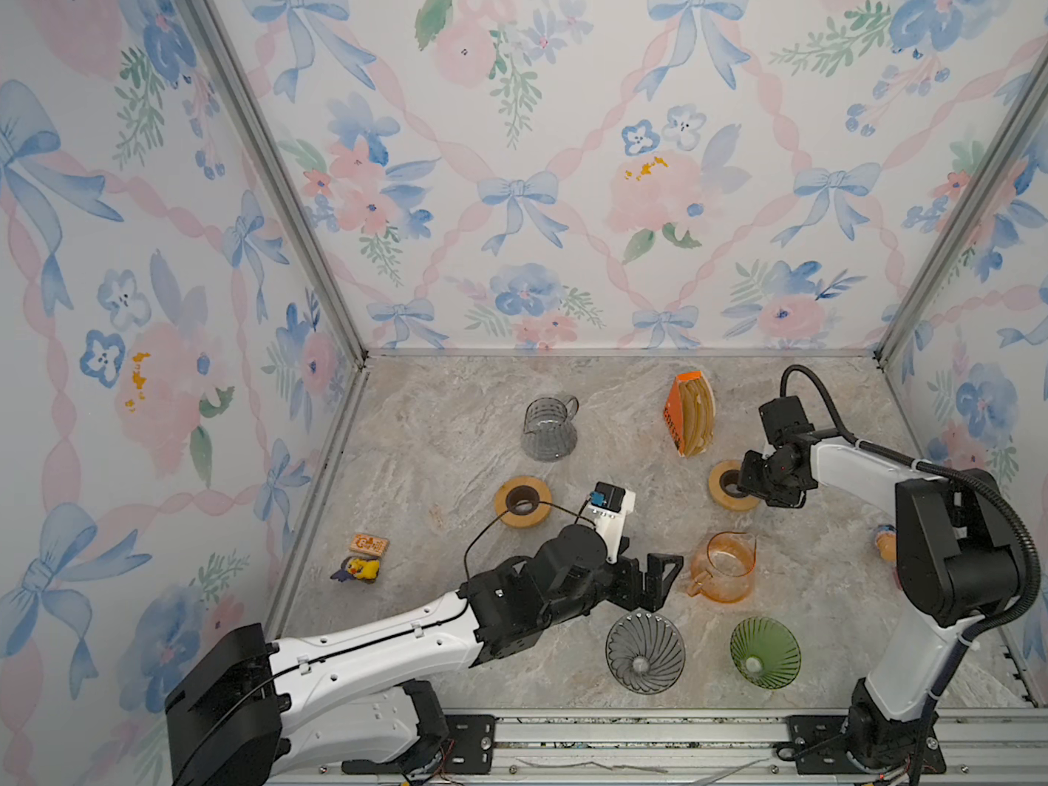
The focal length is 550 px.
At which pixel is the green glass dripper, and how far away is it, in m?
(767, 654), 0.825 m
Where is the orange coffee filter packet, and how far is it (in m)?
(690, 407), 1.048 m
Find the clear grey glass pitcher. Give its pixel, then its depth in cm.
(548, 433), 100.8 cm
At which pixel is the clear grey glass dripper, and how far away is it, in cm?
(644, 654), 81.8 cm
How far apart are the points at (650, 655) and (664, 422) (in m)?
0.462
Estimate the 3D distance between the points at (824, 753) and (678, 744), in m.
0.196
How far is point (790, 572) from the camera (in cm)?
92.8
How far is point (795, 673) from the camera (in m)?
0.749
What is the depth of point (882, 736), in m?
0.657
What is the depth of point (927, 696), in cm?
60.8
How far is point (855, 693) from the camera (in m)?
0.695
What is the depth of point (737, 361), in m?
1.240
